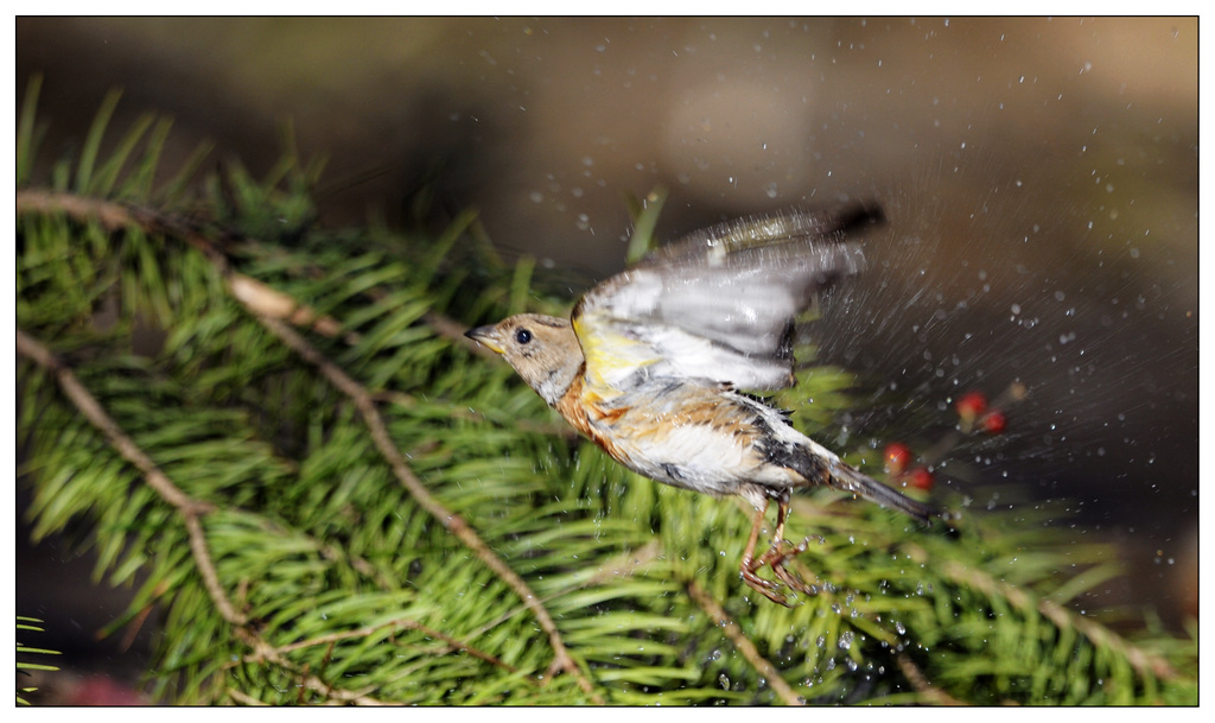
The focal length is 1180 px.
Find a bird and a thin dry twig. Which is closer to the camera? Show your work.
Bird: pixel (706, 367), depth ≈ 31.5 cm
Thin dry twig: pixel (362, 399), depth ≈ 40.0 cm
Comparison: 31.5 < 40.0
Answer: bird
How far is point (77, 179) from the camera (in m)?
0.43
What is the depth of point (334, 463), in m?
0.39
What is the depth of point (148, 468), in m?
0.39
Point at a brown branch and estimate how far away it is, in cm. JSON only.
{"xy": [427, 499], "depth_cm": 37.5}
